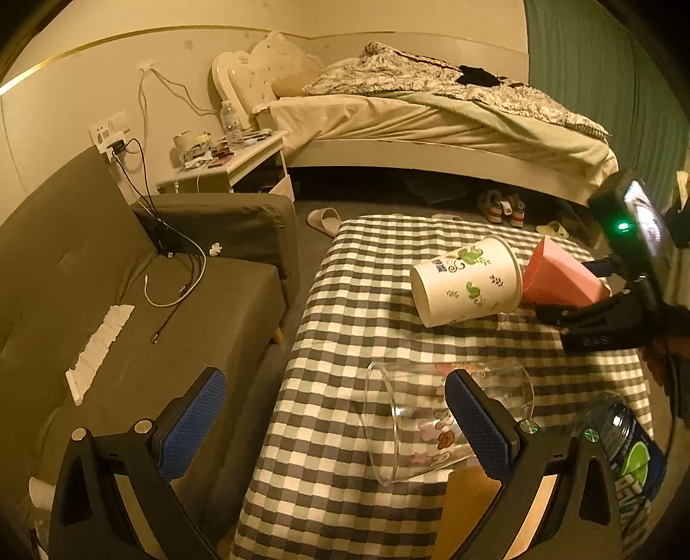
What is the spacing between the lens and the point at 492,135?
0.853m

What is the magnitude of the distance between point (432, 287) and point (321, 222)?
1.105m

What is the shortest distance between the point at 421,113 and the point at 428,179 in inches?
19.52

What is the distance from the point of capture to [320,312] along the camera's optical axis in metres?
0.240

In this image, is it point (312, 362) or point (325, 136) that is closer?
point (312, 362)

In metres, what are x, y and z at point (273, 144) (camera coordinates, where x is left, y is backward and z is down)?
(0.262, -0.973, -0.641)

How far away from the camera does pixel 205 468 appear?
37.6cm

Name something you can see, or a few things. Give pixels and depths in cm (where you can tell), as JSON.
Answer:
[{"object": "checked table", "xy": [354, 310], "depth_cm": 23.8}, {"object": "clear glass cup", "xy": [431, 422]}, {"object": "blue-labelled bottle", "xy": [625, 452]}, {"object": "grey sofa", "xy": [130, 302], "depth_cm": 58.3}, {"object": "nightstand", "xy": [229, 168], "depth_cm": 74.3}]

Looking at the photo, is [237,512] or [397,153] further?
[397,153]

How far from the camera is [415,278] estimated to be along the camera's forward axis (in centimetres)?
20.3

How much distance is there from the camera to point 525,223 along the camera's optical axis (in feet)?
3.743

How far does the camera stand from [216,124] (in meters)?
1.046

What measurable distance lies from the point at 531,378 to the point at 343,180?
153.5 centimetres

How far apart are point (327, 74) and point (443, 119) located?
697 mm

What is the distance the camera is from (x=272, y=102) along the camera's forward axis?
42.12 inches

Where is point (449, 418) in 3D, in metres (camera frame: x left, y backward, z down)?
(-0.081, -0.162, 0.088)

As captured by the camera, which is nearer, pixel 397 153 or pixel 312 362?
pixel 312 362

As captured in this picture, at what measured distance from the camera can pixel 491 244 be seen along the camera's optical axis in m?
0.186
